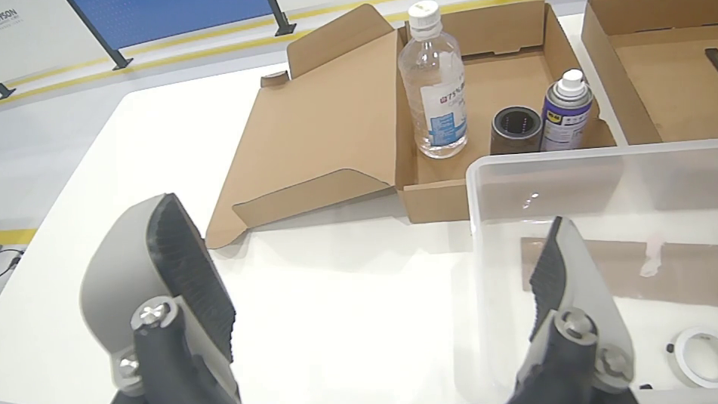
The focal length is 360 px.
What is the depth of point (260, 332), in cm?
38.1
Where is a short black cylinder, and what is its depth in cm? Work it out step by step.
Position in the image: (515, 132)
Edge pixels: (491, 130), (541, 130)
Apparent size = 541 - 491 = 50 px
Physical size: about 4.9 cm
Depth = focal length * physical size / apparent size = 360 * 4.9 / 50 = 35.3 cm
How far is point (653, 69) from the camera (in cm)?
47.1
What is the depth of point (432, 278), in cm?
37.3
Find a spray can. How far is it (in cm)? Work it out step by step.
Position in the image: (568, 99)
Edge pixels: (544, 106), (588, 115)
Apparent size = sqrt((588 - 544)^2 + (115 - 106)^2) = 45 px
Physical size: about 4.2 cm
Depth = focal length * physical size / apparent size = 360 * 4.2 / 45 = 33.6 cm
